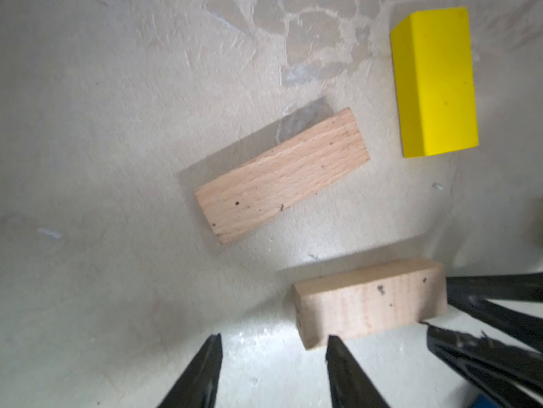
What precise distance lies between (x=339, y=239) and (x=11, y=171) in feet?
0.485

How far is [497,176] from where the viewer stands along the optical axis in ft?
0.426

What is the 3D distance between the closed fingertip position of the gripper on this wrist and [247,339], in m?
0.029

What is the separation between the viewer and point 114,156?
0.100 m

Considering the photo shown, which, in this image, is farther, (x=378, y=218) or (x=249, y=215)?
(x=378, y=218)

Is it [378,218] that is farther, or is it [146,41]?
[378,218]

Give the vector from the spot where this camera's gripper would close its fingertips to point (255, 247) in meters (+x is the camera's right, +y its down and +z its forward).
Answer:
(-0.008, -0.028, 0.017)

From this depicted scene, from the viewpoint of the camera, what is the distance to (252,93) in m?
0.106

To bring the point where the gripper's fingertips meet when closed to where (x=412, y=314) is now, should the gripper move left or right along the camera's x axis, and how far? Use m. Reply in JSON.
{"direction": "right", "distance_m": 0.070}

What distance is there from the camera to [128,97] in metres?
0.098

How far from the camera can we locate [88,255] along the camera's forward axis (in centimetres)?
10.2

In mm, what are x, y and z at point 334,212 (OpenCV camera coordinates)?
(32, 4, 117)

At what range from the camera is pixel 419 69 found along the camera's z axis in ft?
0.331

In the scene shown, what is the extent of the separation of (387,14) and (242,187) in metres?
0.110

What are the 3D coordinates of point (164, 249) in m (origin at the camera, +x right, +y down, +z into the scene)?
(-0.049, 0.019, 0.106)

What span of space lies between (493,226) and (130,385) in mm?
209

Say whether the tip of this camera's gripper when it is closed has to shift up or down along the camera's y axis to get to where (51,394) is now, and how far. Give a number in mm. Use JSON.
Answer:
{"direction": "down", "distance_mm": 31}

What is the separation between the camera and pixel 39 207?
0.097m

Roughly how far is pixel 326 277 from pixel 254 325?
0.141ft

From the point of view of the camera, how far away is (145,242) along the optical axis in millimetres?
105

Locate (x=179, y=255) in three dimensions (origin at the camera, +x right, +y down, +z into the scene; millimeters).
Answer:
(-43, 22, 108)

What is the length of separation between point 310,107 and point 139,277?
0.360 feet

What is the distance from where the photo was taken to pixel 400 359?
0.132 m

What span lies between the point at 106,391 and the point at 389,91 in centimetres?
19.3

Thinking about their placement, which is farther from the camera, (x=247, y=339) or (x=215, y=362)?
(x=247, y=339)
